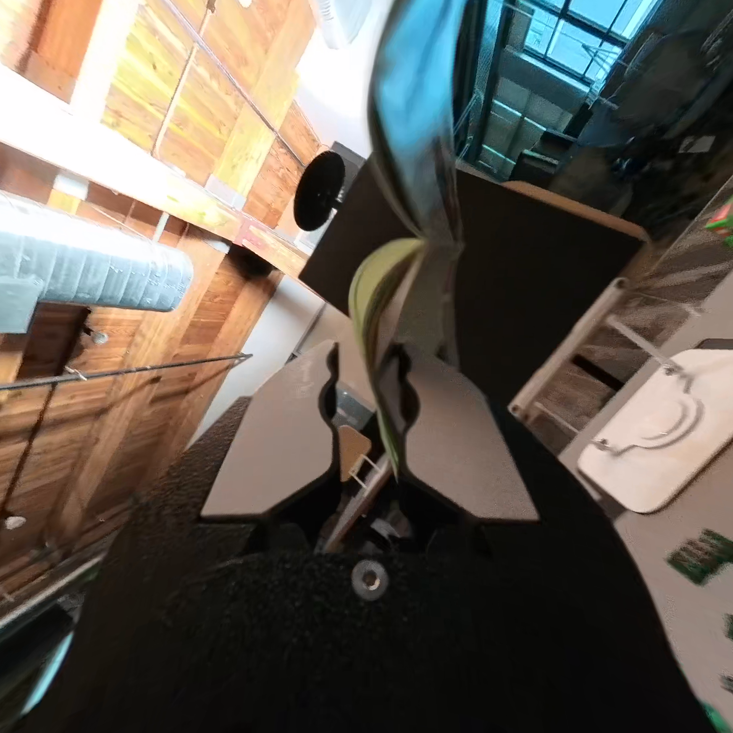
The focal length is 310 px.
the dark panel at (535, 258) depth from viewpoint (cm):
42
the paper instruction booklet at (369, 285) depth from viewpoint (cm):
11
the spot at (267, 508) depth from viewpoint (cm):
6
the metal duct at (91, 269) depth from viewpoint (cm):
157
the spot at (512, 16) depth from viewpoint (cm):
444
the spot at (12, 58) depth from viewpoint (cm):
152
